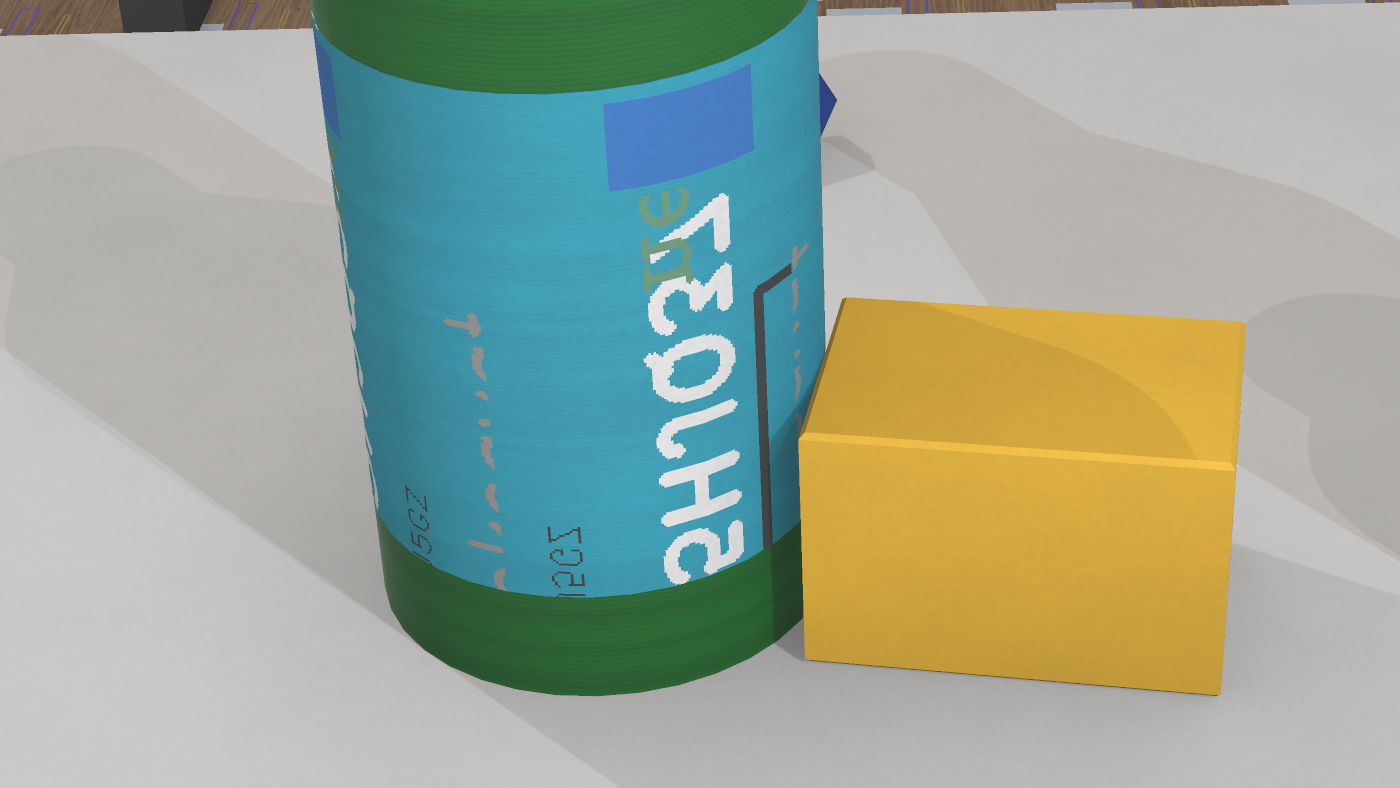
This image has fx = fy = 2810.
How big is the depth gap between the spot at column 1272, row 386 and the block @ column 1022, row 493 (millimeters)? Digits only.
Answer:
69
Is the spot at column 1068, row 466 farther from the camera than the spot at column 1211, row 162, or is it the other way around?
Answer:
spot at column 1211, row 162
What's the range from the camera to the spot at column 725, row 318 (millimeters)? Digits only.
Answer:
322
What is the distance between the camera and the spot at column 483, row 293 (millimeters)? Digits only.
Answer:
316
